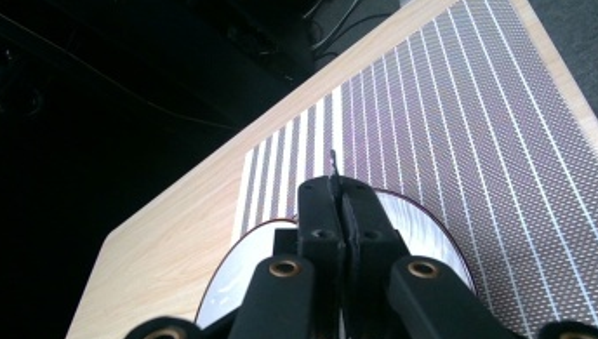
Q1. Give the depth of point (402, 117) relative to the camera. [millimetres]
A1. ~290 mm

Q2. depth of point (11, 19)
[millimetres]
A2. ~1223 mm

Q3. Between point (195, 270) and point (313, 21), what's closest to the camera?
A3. Point (195, 270)

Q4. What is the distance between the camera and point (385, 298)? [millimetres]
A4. ~76 mm

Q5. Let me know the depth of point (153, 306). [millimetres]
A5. ~450 mm

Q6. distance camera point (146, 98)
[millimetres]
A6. ~1520 mm

